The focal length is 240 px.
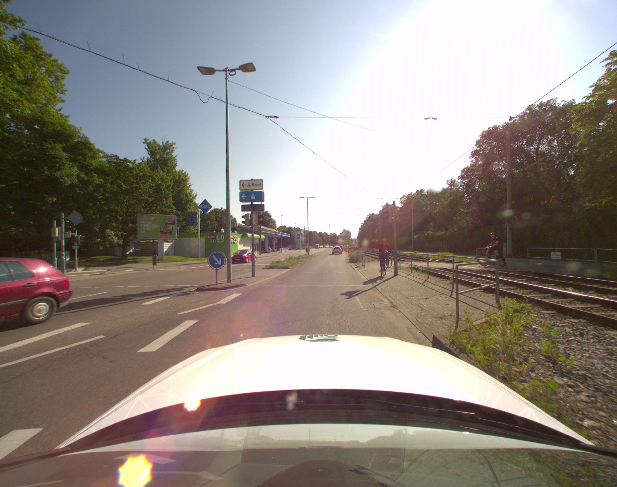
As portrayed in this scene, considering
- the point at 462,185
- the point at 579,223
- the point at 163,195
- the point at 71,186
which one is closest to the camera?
the point at 579,223

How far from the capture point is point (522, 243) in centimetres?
1898

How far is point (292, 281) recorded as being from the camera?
1039 centimetres

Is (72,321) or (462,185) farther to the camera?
(462,185)

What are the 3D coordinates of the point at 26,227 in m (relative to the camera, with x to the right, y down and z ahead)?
(-23.80, -1.35, 21.04)

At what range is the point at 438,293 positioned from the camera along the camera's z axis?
6695mm

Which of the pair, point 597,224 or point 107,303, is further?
point 597,224

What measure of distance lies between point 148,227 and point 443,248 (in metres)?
37.7

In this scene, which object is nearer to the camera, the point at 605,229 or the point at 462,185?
the point at 605,229

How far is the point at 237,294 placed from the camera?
7602 mm

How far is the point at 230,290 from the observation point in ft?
27.3

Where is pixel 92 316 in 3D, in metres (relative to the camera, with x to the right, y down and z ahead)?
(-4.81, 1.60, 5.48)

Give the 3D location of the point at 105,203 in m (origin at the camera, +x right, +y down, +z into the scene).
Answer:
(-22.65, -4.44, 27.48)

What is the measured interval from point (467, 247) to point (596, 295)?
23.1 metres

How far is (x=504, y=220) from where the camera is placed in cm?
2292

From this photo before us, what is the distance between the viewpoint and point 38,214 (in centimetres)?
2200

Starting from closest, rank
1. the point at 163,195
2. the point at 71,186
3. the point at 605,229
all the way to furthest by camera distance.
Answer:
1. the point at 605,229
2. the point at 71,186
3. the point at 163,195

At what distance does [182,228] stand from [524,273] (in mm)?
53342

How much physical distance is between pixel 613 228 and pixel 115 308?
22.8 metres

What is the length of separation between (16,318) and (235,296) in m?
4.29

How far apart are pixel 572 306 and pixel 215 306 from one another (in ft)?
28.4

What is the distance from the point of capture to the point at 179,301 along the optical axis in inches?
269

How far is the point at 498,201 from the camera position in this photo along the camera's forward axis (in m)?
23.7
